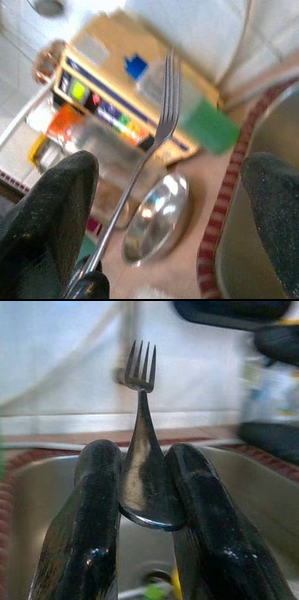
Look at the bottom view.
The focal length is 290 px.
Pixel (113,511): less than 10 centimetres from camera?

Yep.

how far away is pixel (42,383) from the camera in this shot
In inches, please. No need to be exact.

18 inches.

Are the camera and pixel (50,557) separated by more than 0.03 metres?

Yep.

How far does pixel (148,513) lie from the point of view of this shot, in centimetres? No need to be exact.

7 centimetres.

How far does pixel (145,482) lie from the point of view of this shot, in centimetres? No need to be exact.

8 centimetres.

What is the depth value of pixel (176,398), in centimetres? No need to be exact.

58 centimetres.

